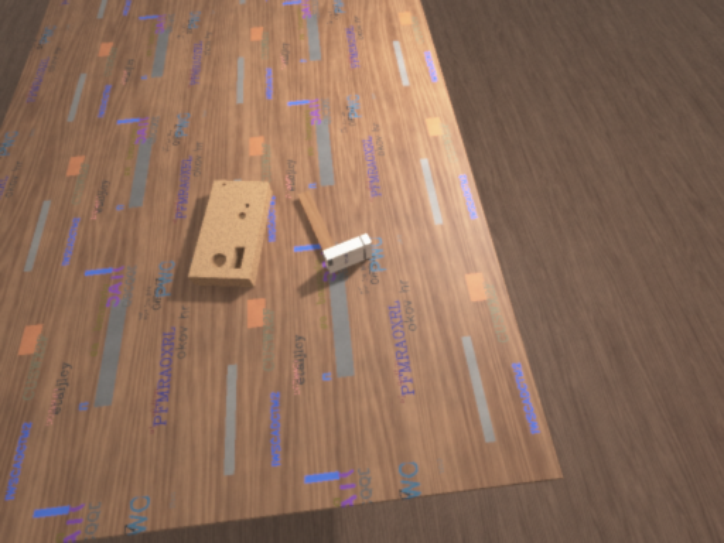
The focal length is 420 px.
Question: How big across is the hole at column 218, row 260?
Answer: 1 inch

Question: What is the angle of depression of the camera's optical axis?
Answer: 63°

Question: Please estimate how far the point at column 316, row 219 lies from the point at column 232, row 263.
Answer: 6 inches

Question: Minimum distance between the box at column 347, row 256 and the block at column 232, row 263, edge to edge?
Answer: 5 inches

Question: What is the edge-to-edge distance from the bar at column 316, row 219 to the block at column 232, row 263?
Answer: 2 inches

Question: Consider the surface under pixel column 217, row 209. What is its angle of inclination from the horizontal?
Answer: 0°

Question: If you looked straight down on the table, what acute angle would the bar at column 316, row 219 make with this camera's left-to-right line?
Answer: 66°

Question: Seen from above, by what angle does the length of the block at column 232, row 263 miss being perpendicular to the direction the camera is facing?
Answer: 87°

